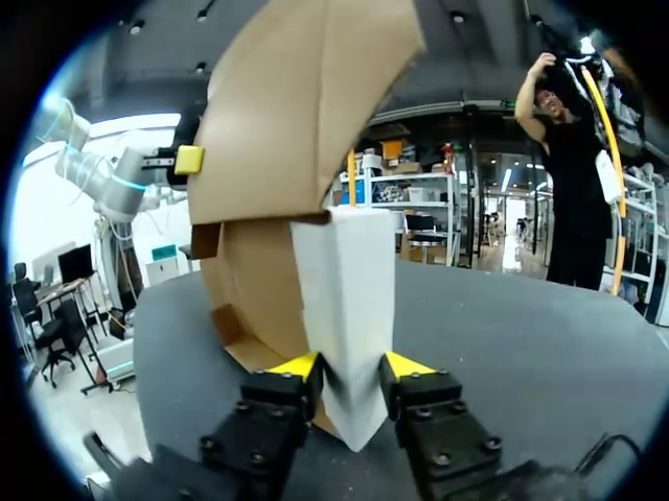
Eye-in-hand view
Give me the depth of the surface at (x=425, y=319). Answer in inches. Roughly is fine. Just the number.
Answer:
11
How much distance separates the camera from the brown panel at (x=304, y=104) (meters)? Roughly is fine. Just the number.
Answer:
0.07
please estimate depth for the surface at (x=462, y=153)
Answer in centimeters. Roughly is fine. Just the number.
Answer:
260
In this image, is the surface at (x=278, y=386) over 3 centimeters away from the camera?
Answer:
Yes.
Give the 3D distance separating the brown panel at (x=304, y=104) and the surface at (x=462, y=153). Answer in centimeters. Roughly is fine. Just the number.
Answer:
344
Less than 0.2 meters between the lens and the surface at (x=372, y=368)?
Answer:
Yes.
